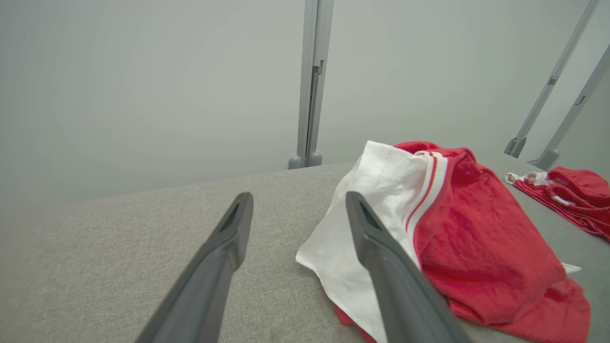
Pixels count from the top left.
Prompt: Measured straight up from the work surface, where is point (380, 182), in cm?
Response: about 11.1 cm

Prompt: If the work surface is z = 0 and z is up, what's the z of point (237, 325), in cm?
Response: about 0.0 cm

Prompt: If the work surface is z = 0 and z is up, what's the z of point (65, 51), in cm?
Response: about 17.5 cm

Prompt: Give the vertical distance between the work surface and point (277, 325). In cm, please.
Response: about 0.0 cm

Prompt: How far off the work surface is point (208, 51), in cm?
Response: about 16.6 cm

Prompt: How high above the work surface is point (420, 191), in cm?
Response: about 10.1 cm

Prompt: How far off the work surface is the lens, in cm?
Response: about 19.2 cm

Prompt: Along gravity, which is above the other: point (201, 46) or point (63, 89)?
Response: point (201, 46)

